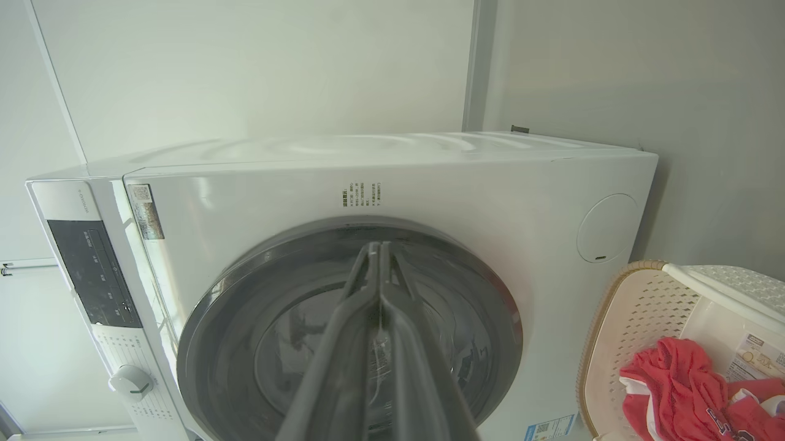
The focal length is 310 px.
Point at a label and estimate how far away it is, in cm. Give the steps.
Position in the image: (360, 195)
Edges: (341, 194), (382, 193)
Span in pixels = sqrt((382 - 341)^2 + (194 - 193)^2) = 41 px
Actual span: about 4.9 cm
Depth = focal length * actual span / span in pixels = 310 * 4.9 / 41 = 37.0 cm
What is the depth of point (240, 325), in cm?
39.2
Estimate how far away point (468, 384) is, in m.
0.500
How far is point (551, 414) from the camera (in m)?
0.592
